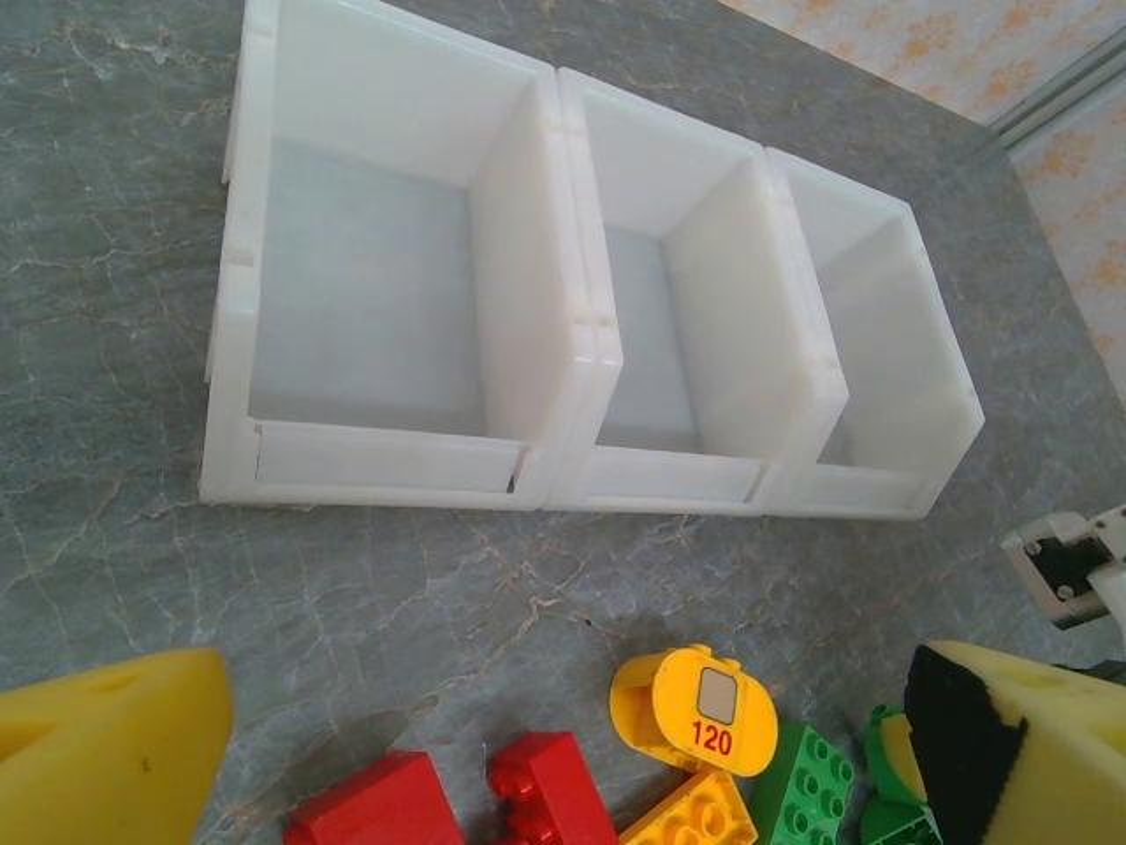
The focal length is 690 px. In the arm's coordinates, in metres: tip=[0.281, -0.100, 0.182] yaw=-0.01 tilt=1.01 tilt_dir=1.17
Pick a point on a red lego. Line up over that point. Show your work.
Red lego: pixel (541, 775)
Spot straight below the gripper: (299, 724)
Error right in the image ≈ 0.073 m
Error up in the image ≈ -0.015 m
Image right, in the arm's axes = (cos(yaw), sin(yaw)) = (cos(-0.01), sin(-0.01)) = (1.000, -0.010)
Image up, in the arm's axes = (-sin(yaw), cos(yaw)) = (0.010, 1.000)
Move = error right × image right + error up × image up = 0.073 × (1.000, -0.010) + (-0.015) × (0.010, 1.000) = (0.073, -0.016) m
Target = tip + move = (0.281, -0.100) + (0.073, -0.016) = (0.354, -0.116) m
Distance to move = √(0.073² + (-0.016)²) = 0.075 m
Lined up to begin with (within 0.02 m)? 0.075 ≥ 0.02, so no
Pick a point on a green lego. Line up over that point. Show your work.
Green lego: pixel (799, 800)
Spot straight below the gripper: (299, 724)
Error right in the image ≈ 0.203 m
Error up in the image ≈ -0.027 m
Image right, in the arm's axes = (cos(yaw), sin(yaw)) = (cos(-0.01), sin(-0.01)) = (1.000, -0.010)
Image up, in the arm's axes = (-sin(yaw), cos(yaw)) = (0.010, 1.000)
Move = error right × image right + error up × image up = 0.203 × (1.000, -0.010) + (-0.027) × (0.010, 1.000) = (0.203, -0.029) m
Target = tip + move = (0.281, -0.100) + (0.203, -0.029) = (0.484, -0.129) m
Distance to move = √(0.203² + (-0.029)²) = 0.205 m
Lined up to begin with (within 0.02 m)? 0.205 ≥ 0.02, so no
